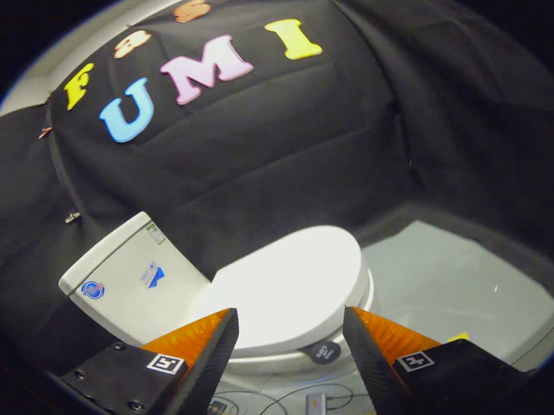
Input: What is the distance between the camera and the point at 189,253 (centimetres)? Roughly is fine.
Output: 105 cm
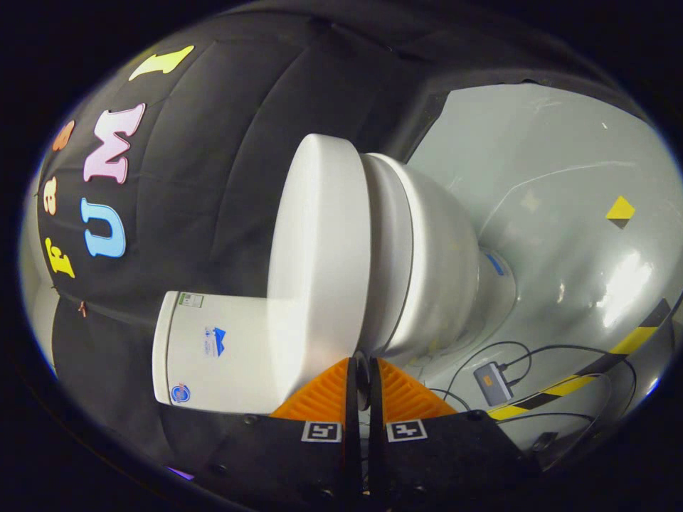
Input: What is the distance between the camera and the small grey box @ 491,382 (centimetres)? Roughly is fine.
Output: 33 cm
